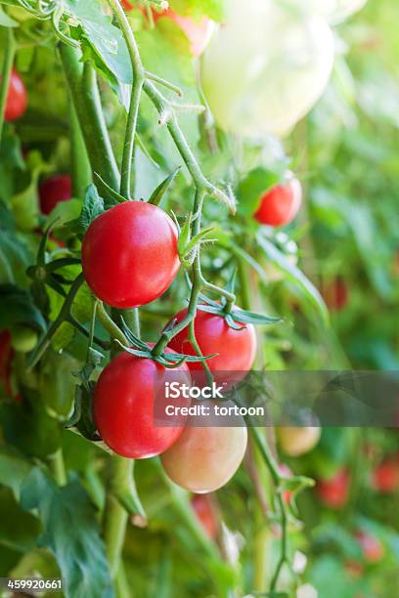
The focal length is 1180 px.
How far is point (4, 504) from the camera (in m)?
0.660
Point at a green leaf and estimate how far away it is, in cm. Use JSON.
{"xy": [294, 277], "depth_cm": 66.0}
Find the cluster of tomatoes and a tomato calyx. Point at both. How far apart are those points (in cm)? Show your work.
Cluster of tomatoes: at (129, 377), depth ≈ 48.3 cm
Tomato calyx: at (157, 358), depth ≈ 48.6 cm
Offset across the image ≈ 1.4 cm
Depth offset = 48.6 − 48.3 = 0.3 cm
Straight-line distance = √(offset across the image² + depth offset²) = √(1.4² + 0.3²) = 1.4 cm
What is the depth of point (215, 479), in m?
0.525
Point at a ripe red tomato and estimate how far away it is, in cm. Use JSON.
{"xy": [134, 406], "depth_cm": 48.5}
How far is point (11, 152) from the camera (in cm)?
64.1
